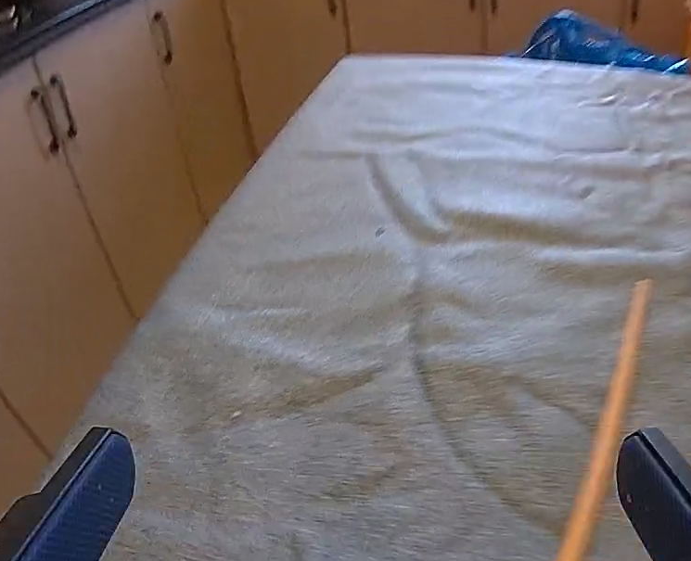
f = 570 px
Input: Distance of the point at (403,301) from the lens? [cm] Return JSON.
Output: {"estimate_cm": 29.0}
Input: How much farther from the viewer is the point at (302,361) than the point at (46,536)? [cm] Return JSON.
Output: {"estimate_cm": 19.0}
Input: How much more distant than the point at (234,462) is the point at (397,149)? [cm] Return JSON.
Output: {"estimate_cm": 19.3}
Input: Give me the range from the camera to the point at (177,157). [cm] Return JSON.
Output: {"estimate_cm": 136.7}
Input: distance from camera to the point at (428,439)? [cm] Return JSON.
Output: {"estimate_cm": 22.5}
